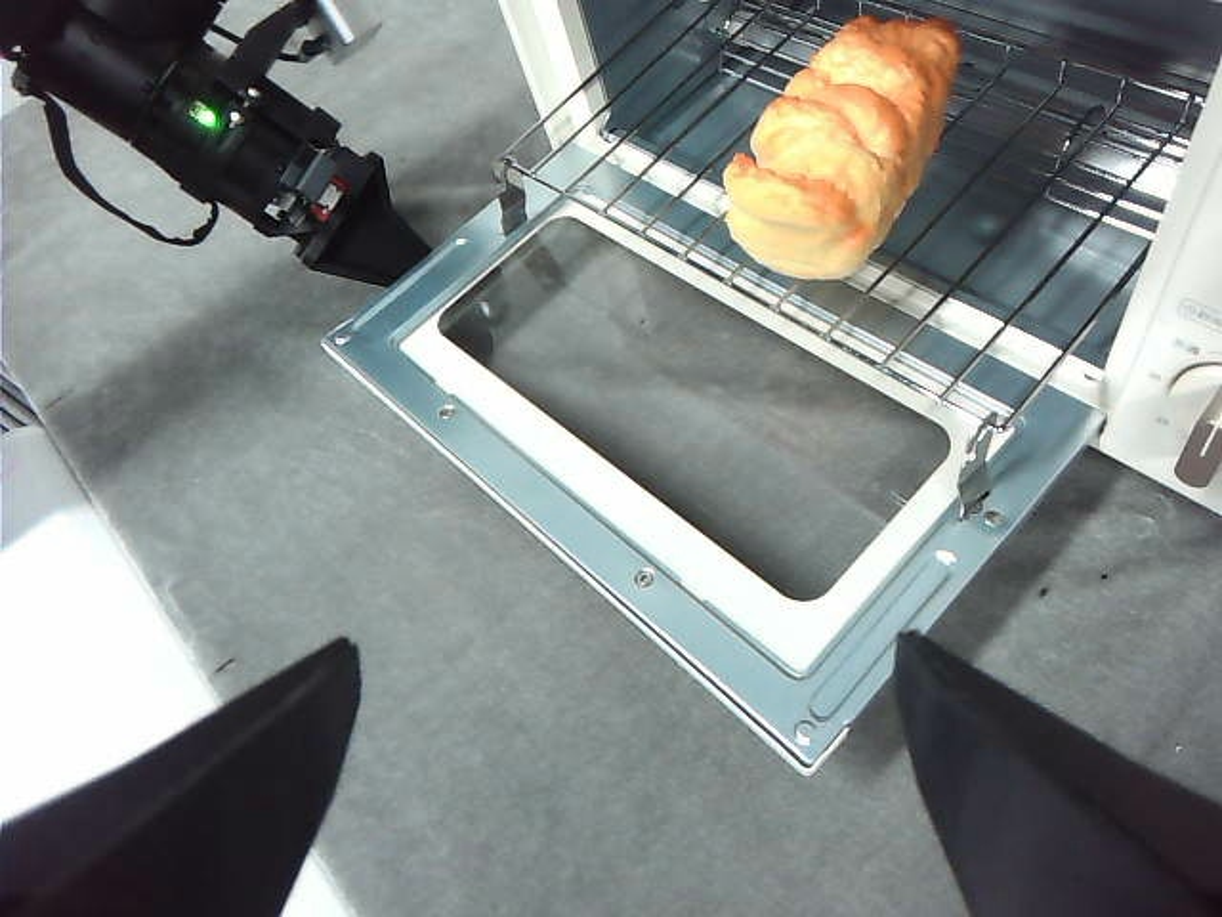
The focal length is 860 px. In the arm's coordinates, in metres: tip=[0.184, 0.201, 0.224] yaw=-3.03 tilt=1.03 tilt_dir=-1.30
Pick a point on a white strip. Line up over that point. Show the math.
White strip: pixel (77, 652)
Where the gripper would land: (782, 906)
Offset right in the image ≈ -0.305 m
Offset up in the image ≈ 0.110 m
Image right, in the arm's axes = (cos(yaw), sin(yaw)) = (cos(-3.03), sin(-3.03)) = (-0.994, -0.111)
Image up, in the arm's axes = (-sin(yaw), cos(yaw)) = (0.111, -0.994)
Move = offset right × image right + offset up × image up = -0.305 × (-0.994, -0.111) + 0.110 × (0.111, -0.994) = (0.315, -0.075) m
Target = tip + move = (0.184, 0.201) + (0.315, -0.075) = (0.499, 0.126) m
Length of the move = √(0.315² + (-0.075)²) = 0.324 m
Lined up to begin with (within 0.02 m)? 0.324 ≥ 0.02, so no
